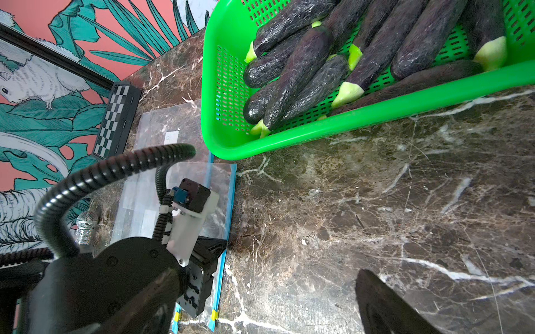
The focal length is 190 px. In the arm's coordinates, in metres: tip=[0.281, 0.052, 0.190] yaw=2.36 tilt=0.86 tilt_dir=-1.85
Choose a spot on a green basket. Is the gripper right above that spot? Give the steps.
Green basket: pixel (376, 116)
Going straight down, the gripper lands at: (333, 247)
Gap right in the image: about 0.063 m
Gap up in the image: about 0.112 m
Image right, in the arm's axes = (cos(yaw), sin(yaw)) = (cos(2.36), sin(2.36)) = (-0.710, 0.704)
Image up, in the arm's axes = (-sin(yaw), cos(yaw)) = (-0.704, -0.710)
Move = gap right * image right + gap up * image up = 0.063 * (-0.710, 0.704) + 0.112 * (-0.704, -0.710) = (-0.124, -0.035) m
New position = tip + move = (0.281, 0.052) + (-0.124, -0.035) = (0.157, 0.017) m
Length of the move = sqrt((-0.124)^2 + (-0.035)^2) = 0.129 m
Lined up (within 0.02 m)? 0.129 >= 0.02, so no
